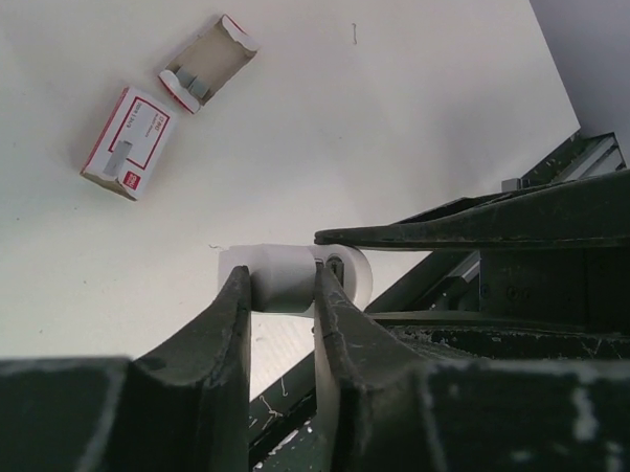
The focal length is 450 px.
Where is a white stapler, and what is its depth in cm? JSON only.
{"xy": [288, 269], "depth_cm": 13.8}
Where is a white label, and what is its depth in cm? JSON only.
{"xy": [126, 147], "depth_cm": 29.1}
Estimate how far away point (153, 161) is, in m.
0.303
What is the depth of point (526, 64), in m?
0.552
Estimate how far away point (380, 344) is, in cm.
8.3
